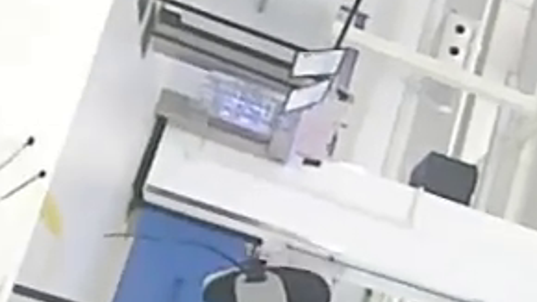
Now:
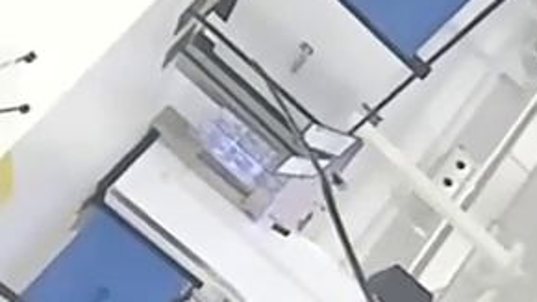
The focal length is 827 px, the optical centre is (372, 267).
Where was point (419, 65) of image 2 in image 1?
out of view
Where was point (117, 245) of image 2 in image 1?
[173, 235]
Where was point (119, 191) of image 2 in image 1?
[153, 186]
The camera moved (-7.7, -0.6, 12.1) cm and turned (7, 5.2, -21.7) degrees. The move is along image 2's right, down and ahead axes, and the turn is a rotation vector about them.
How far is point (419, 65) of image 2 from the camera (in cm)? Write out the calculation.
Match in image 1: out of view, so can't triangulate
Depth ≈ 361.5 cm
